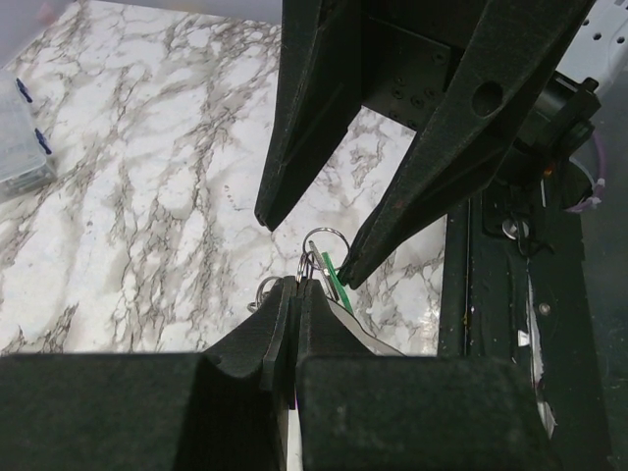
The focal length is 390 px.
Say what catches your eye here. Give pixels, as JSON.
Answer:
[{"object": "green key tag", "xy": [332, 271]}, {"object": "keyring", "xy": [320, 242]}, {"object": "clear plastic compartment box", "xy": [21, 138]}]

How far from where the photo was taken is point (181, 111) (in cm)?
55.7

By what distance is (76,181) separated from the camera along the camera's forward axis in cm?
49.0

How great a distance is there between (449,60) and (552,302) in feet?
1.18

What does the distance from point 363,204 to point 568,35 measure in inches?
14.67

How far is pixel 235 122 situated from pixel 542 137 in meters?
0.38

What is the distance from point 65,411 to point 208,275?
40.4 cm

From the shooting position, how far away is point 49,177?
19.00 inches

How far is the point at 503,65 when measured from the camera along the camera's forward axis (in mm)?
100

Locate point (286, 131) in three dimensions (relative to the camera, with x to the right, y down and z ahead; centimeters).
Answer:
(-1.2, -4.0, 14.3)

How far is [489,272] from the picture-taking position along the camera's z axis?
42.5 cm

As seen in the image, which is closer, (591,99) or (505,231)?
(591,99)

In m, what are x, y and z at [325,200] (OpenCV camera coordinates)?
(0.010, -0.049, 0.475)

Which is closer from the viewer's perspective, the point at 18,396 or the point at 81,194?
the point at 18,396

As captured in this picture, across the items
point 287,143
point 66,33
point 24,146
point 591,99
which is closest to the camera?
point 287,143

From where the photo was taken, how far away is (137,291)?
412mm

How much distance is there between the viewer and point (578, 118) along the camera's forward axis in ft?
1.19

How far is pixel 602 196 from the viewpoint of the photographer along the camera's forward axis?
47.7 centimetres
